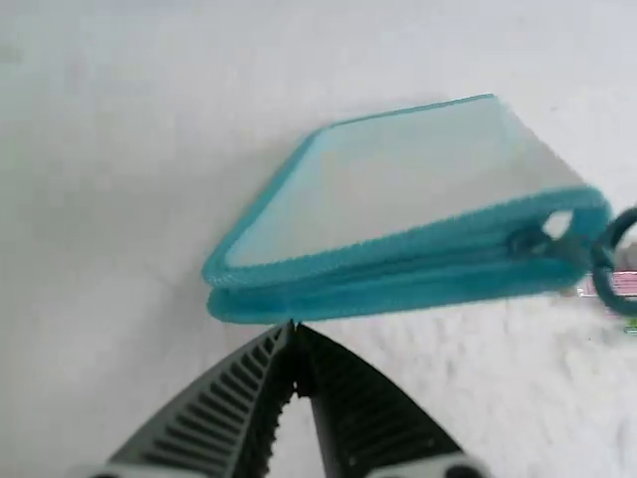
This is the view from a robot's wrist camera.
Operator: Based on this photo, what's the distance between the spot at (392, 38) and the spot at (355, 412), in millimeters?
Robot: Approximately 317 millimeters.
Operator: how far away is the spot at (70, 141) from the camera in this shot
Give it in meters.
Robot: Roughly 0.321 meters from the viewpoint.
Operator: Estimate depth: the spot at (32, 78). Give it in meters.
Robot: Close to 0.331 meters.
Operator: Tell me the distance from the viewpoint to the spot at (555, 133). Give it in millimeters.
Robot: It's 328 millimeters away.
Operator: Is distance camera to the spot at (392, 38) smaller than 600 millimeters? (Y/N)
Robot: Y.
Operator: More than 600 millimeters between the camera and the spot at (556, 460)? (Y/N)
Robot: N.
